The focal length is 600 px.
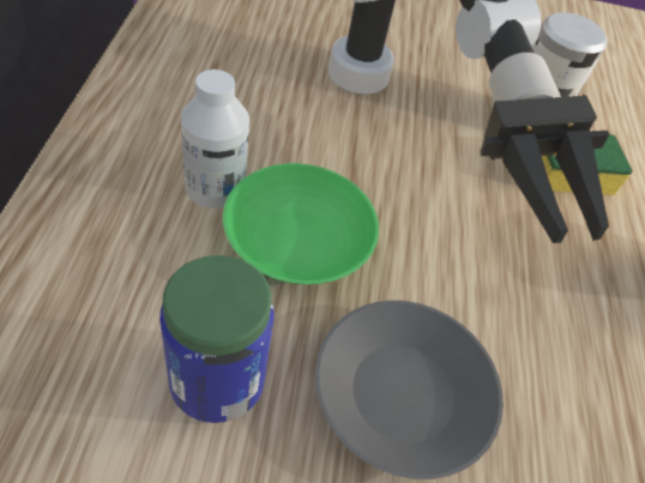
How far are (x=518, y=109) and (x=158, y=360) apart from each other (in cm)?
34.6

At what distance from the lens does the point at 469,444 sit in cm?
42.3

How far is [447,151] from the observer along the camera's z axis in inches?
25.21

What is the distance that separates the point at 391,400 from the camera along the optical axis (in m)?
0.45

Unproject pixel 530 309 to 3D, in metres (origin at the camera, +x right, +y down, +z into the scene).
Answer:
(0.183, 0.060, 0.525)

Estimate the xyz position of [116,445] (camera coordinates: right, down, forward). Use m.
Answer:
(-0.140, 0.138, 0.405)

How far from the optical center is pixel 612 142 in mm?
630

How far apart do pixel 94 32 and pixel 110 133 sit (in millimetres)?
389

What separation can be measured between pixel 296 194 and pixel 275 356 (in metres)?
0.16

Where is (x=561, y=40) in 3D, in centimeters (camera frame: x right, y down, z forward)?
(23.2, -19.5, 58.1)

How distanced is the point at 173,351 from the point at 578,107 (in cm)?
37.0

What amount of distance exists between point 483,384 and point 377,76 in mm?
362

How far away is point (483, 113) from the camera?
69.1 cm

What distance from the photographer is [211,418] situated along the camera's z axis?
0.41 metres

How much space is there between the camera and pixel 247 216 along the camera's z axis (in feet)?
1.74

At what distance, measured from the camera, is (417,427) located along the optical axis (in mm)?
439

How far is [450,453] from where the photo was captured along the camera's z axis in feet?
1.37
